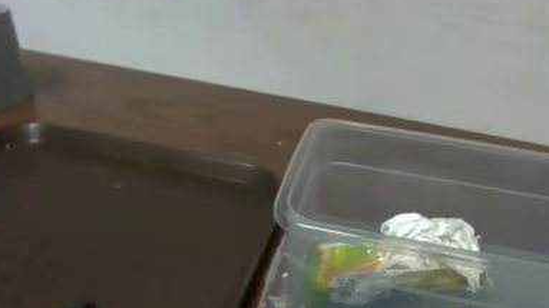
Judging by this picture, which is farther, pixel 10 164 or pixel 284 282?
pixel 10 164

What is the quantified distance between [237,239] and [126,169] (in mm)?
145

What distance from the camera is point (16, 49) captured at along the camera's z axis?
0.558 m

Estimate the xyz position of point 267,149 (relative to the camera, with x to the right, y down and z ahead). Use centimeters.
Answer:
(-0.6, -0.4, 50.4)

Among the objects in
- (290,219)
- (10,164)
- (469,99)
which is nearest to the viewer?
(290,219)

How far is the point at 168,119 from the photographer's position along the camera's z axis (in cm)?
55.2

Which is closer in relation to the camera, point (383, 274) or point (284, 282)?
point (383, 274)

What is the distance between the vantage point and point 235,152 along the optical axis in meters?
0.494

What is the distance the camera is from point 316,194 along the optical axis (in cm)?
34.5

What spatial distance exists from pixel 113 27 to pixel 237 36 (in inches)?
7.02

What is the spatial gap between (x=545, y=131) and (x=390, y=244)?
419mm

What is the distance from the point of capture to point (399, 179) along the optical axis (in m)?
0.342

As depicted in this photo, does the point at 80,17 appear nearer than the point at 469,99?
No

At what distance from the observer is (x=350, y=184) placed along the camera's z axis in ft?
1.153

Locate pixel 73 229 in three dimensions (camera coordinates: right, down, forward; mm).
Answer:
(-152, 59, 372)

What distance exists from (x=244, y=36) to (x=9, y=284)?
406 millimetres

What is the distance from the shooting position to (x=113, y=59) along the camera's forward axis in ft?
2.271

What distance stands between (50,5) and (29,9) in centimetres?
3.8

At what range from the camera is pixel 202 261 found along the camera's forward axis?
13.73 inches

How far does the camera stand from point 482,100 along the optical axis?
1.853 feet

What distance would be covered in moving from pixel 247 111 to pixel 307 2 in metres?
0.153

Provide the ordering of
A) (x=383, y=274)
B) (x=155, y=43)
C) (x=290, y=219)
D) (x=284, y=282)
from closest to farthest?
(x=290, y=219)
(x=383, y=274)
(x=284, y=282)
(x=155, y=43)

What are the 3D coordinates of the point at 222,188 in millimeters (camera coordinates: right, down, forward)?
(-46, 32, 434)
